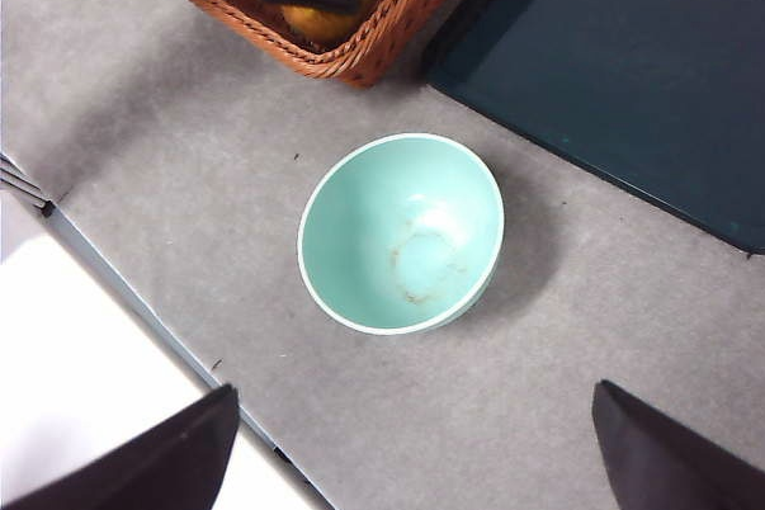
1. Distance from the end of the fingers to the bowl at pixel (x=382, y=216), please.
About 25.0 cm
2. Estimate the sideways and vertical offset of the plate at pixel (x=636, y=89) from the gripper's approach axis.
13.7 cm right, then 4.4 cm up
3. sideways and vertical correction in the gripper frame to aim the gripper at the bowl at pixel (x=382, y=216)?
2.2 cm left, then 3.2 cm down
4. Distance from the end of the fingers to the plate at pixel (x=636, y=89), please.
About 30.6 cm
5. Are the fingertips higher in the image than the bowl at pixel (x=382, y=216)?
No
